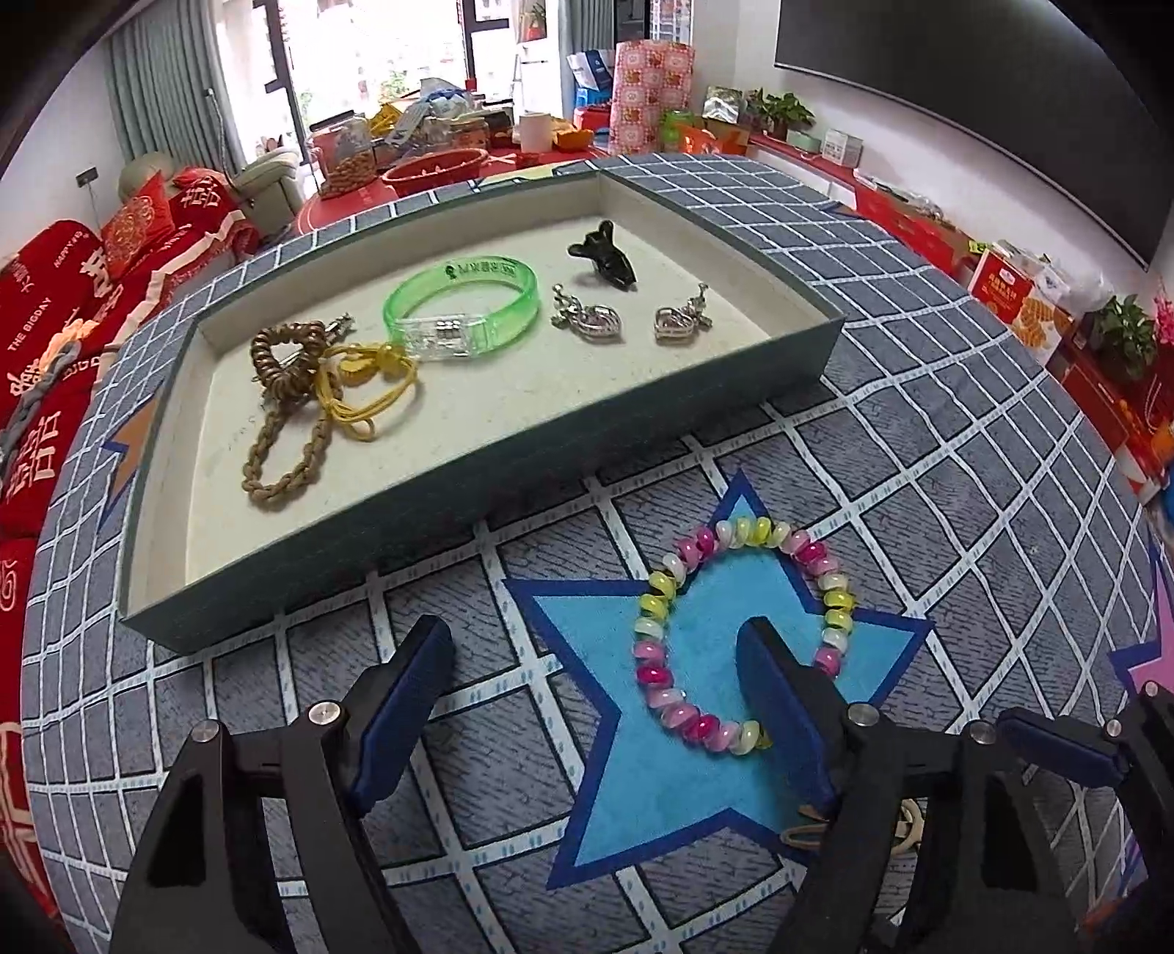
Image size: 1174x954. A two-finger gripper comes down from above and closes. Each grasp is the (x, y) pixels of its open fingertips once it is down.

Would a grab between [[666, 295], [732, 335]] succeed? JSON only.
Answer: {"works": true}

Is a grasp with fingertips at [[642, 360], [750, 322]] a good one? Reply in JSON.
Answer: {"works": false, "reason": "slips"}

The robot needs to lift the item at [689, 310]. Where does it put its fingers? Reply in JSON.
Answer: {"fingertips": [[635, 343], [718, 304]]}

